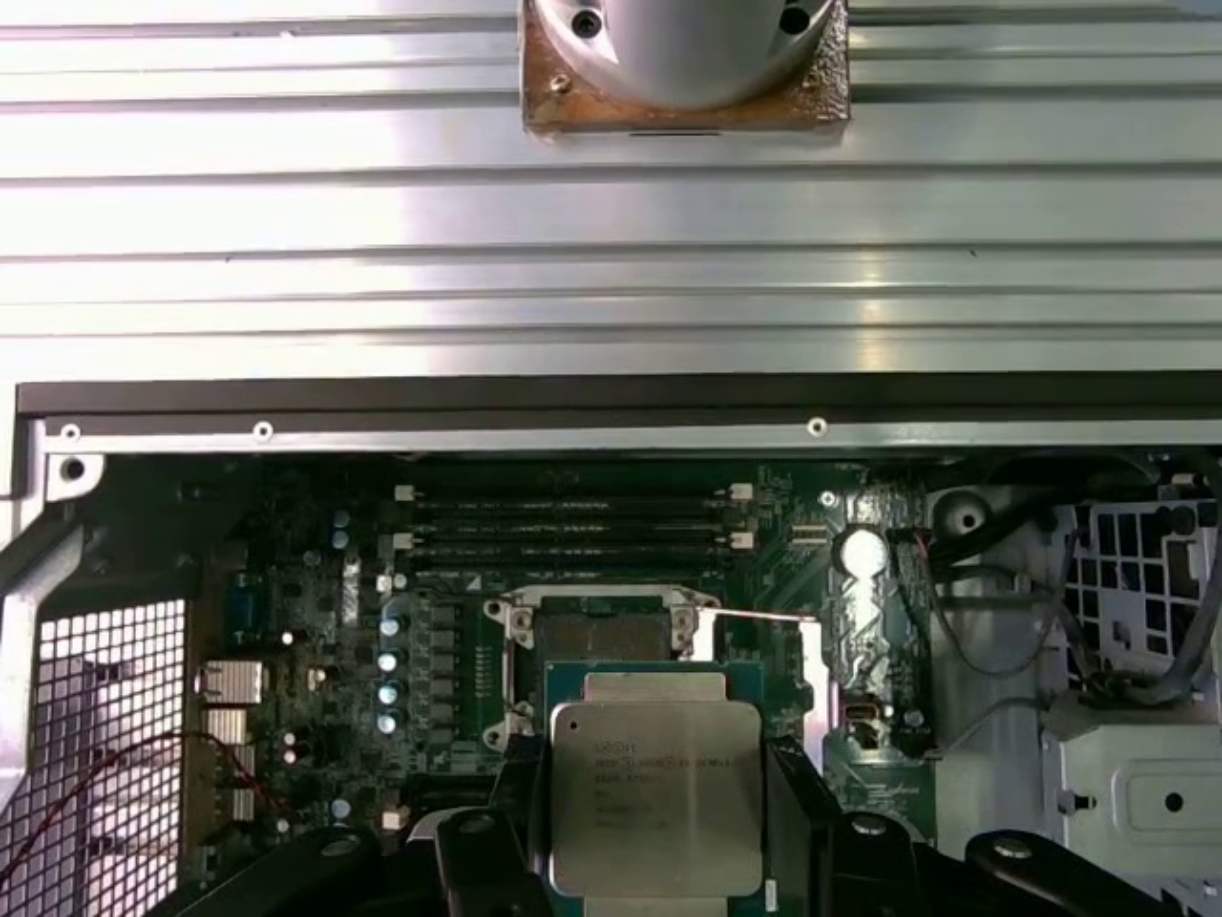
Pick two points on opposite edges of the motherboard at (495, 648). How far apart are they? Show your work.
True size ≈ 30.5 cm
Endpoints: (224, 647), (929, 651)
Size in the image = √((929 − 224)² + (651 − 647)²) = 705 px
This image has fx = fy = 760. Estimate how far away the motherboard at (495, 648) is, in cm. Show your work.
Depth = focal length × true size ÷ size in the image = 760 × 30.5 ÷ 705 = 32.9 cm
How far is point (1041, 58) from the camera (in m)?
0.365
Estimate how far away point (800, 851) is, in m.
0.113
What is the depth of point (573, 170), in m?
0.369
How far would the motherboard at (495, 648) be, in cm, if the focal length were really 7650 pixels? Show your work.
Depth = focal length × true size ÷ size in the image = 7650 × 30.5 ÷ 705 = 331.0 cm
